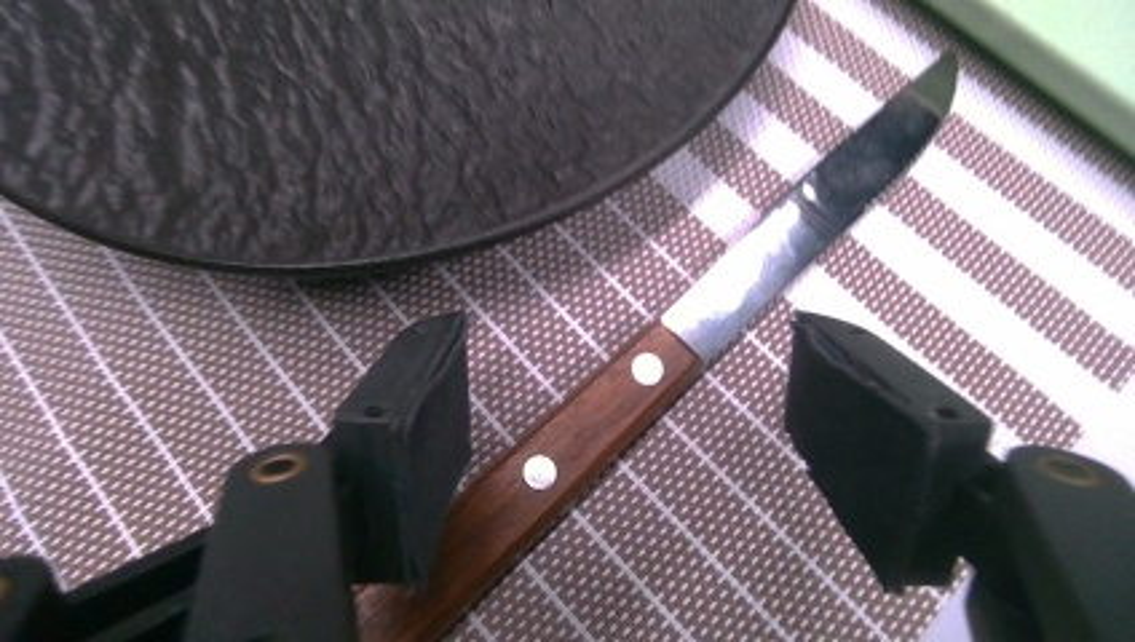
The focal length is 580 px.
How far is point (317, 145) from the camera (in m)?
0.119
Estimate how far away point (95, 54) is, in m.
0.123
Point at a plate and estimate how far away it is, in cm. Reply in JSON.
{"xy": [301, 137], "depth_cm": 12.0}
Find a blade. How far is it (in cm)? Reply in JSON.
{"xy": [828, 196], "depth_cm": 12.8}
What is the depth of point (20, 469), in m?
0.112
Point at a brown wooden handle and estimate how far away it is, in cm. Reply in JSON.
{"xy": [507, 514], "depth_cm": 9.4}
